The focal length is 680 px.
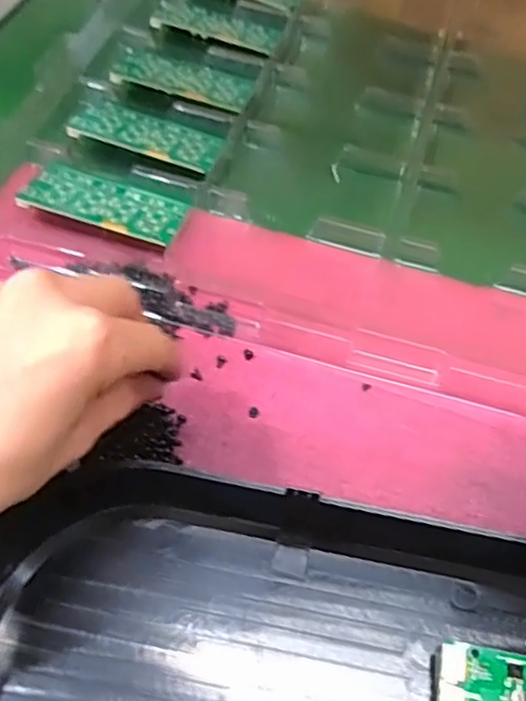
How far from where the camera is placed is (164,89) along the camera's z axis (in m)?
0.488

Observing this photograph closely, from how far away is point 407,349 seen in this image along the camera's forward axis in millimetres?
370

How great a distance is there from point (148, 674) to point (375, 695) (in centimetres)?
9.6

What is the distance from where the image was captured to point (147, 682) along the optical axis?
27.4 cm

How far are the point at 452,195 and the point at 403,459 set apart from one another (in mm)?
200

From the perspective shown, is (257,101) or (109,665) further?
(257,101)

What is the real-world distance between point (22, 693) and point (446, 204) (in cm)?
36.9

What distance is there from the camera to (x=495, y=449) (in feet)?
1.119

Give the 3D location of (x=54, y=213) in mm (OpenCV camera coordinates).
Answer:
(-120, -78, 407)

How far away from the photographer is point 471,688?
26.3 cm

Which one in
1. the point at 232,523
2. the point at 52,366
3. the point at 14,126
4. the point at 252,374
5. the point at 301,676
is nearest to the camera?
the point at 52,366

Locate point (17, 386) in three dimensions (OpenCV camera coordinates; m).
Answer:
(-0.077, 0.012, 0.216)

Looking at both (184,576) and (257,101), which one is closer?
(184,576)

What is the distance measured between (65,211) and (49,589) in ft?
0.711

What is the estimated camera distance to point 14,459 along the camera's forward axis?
0.220 metres

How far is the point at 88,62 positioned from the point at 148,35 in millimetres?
54

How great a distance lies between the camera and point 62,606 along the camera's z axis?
0.943 feet

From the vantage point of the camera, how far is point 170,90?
1.594 ft

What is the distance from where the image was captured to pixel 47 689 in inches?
10.62

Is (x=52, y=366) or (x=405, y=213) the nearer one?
(x=52, y=366)

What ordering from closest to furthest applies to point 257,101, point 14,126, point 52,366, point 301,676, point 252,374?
point 52,366, point 301,676, point 252,374, point 14,126, point 257,101

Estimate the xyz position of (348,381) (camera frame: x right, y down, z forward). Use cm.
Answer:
(4.6, 1.7, 36.1)

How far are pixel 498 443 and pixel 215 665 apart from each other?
17.8cm
